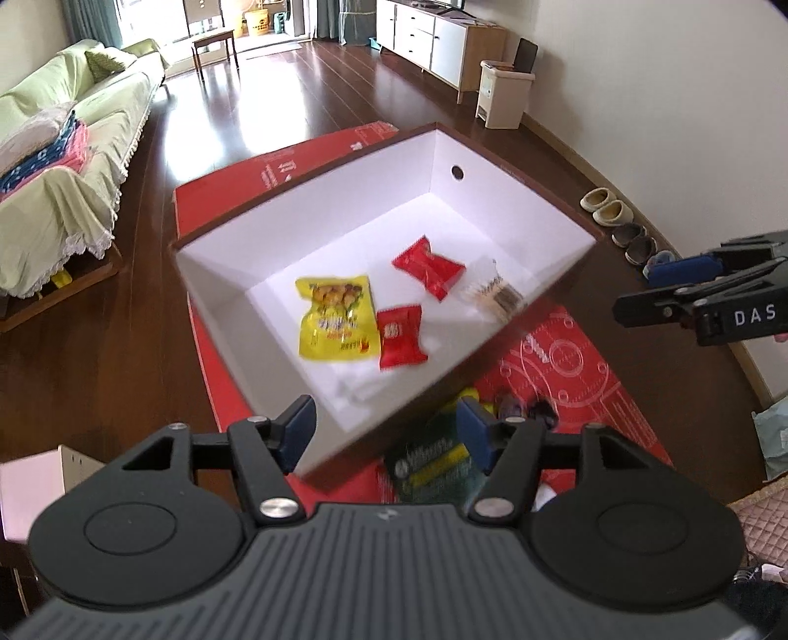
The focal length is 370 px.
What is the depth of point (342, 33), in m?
2.869
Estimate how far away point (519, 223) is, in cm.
38.5
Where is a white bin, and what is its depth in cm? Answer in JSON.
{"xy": [505, 89], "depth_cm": 170.0}
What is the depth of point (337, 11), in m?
2.771
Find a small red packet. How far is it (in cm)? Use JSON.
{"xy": [436, 272], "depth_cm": 39.0}
